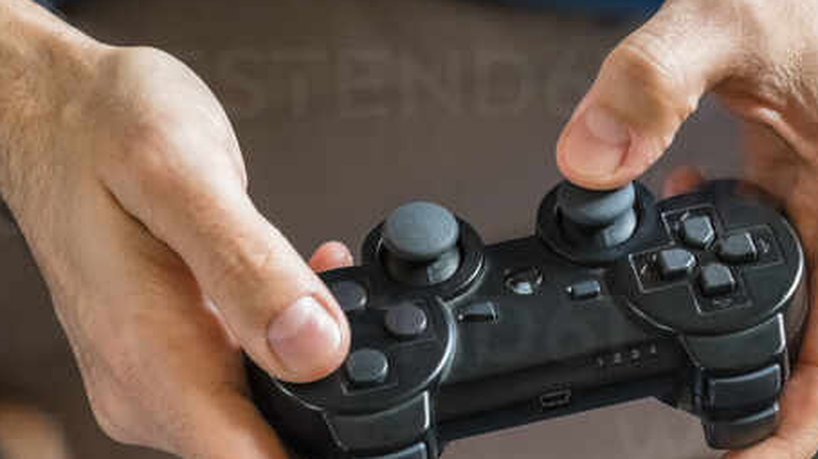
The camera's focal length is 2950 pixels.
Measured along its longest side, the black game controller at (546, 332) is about 156 millimetres.
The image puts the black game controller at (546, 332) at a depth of 821 millimetres.
